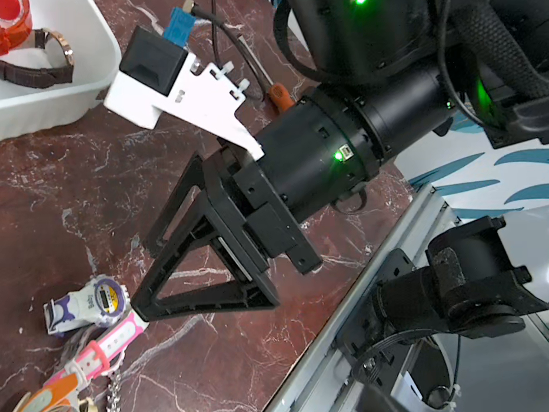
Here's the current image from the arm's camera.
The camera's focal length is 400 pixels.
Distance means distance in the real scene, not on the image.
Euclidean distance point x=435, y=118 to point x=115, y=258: 24 cm
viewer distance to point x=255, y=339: 38 cm
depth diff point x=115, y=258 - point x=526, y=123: 10 cm
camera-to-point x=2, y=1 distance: 30 cm
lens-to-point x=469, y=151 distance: 73 cm
